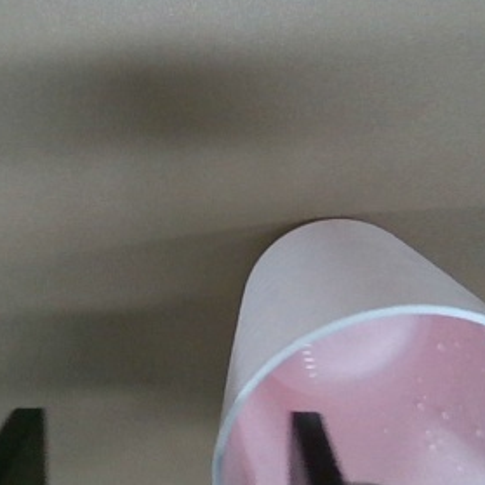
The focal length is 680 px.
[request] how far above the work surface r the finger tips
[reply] 5.7 cm
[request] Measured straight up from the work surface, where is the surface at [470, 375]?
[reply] 4.4 cm
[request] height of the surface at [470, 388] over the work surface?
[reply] 4.6 cm
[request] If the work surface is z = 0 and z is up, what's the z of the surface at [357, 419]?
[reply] 2.5 cm
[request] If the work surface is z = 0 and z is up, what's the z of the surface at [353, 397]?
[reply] 1.6 cm
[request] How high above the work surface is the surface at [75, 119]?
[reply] 0.0 cm
